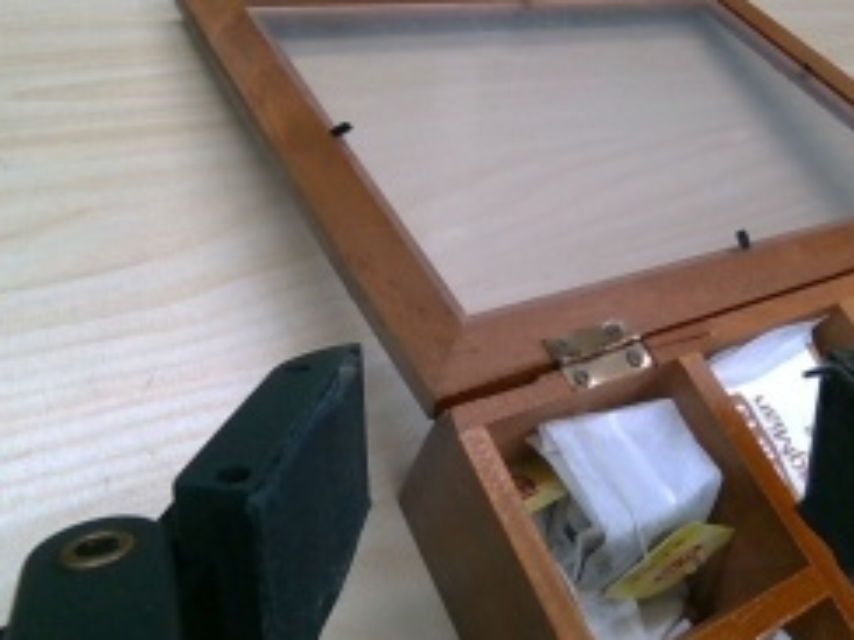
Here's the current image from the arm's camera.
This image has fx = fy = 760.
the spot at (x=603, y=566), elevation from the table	4.0 cm
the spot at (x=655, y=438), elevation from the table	4.3 cm
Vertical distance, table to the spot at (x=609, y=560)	4.2 cm
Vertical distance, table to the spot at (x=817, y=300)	5.1 cm
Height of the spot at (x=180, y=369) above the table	0.0 cm
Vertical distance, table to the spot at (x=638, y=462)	4.4 cm
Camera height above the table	18.6 cm
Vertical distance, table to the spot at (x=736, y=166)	0.0 cm
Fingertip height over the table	9.5 cm
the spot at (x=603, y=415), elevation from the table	4.2 cm
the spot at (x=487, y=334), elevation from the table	4.6 cm
